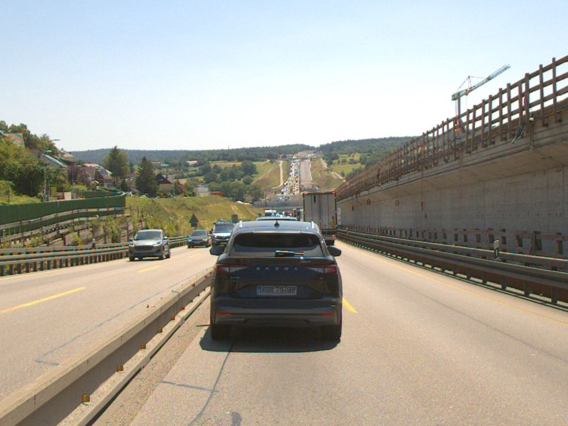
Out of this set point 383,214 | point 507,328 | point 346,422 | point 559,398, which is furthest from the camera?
point 383,214

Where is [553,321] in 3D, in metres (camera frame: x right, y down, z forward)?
(4.55, 1.75, 14.05)

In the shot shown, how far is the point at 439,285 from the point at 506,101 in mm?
9422

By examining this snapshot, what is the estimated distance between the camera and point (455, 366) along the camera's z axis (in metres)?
9.24

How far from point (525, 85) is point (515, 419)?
21417 millimetres

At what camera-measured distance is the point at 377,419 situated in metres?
6.74

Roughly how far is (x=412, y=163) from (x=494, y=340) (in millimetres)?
39633

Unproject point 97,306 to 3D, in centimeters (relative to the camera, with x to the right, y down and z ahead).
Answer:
(-370, 177, 1663)

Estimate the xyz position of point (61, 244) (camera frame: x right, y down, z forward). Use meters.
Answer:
(-10.82, 1.47, 40.75)

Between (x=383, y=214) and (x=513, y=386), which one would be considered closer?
(x=513, y=386)

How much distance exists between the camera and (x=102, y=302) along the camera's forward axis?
1758cm

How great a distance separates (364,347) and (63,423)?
217 inches

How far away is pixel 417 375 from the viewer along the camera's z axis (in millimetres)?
8774

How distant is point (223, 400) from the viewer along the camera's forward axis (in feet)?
24.3

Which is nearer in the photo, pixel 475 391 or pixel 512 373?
pixel 475 391

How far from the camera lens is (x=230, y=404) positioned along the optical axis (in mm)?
7328

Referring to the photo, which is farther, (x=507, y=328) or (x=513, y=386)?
(x=507, y=328)

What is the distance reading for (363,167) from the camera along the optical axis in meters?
79.2

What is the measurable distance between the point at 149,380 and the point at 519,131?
2116 cm

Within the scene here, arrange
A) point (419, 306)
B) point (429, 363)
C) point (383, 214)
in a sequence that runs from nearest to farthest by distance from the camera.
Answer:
point (429, 363), point (419, 306), point (383, 214)

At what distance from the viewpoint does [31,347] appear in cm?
1092

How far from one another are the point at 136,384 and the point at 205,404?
1300 mm

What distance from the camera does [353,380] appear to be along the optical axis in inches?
335
